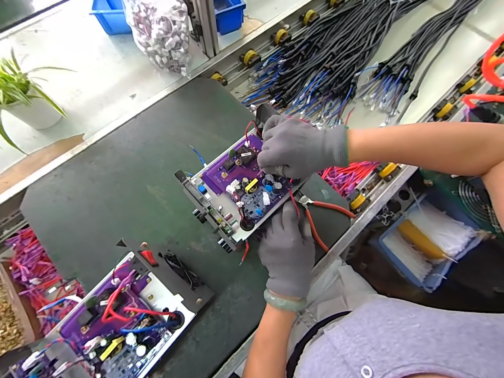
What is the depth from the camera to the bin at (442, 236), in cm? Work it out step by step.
Edge pixels: (456, 208), (397, 270)
Actual size across the view ≈ 22.8 cm
Apparent size = sqrt((456 - 397)^2 + (270 - 208)^2) = 86 px
Focal length ≈ 220 px
Depth = focal length * actual size / apparent size = 220 * 22.8 / 86 = 58.3 cm
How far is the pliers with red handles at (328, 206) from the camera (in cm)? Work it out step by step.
Edge pixels: (303, 195), (327, 252)
Actual size across the view ≈ 14.7 cm
Apparent size = sqrt((327 - 303)^2 + (252 - 195)^2) = 62 px
Depth = focal length * actual size / apparent size = 220 * 14.7 / 62 = 52.2 cm
